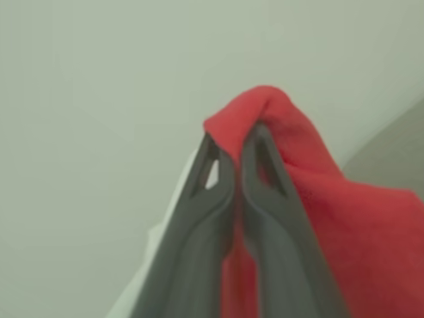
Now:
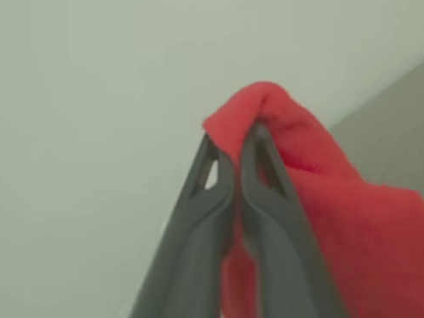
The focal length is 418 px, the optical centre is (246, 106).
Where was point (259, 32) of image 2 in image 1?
[299, 38]
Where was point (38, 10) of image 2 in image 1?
[84, 26]
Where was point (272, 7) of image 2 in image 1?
[311, 13]
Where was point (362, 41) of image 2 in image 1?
[405, 44]
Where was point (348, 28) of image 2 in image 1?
[390, 31]
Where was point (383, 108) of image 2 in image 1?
out of view
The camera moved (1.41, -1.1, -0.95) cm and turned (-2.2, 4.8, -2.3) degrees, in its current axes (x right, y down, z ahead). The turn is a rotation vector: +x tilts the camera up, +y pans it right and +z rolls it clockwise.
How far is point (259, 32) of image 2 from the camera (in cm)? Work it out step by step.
Match in image 1: (299, 38)
Lens distortion: small
With the camera's turn undone = (299, 38) rotated by (2.2, -4.8, 2.3) degrees = (267, 23)
Parallax in y = 23 - 32 = -9 px, too small to triangulate
Estimated depth ≈ 71.6 cm
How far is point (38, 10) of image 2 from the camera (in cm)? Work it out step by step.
Match in image 1: (84, 26)
Lens distortion: too large to triangulate
Estimated depth ≈ 49.0 cm
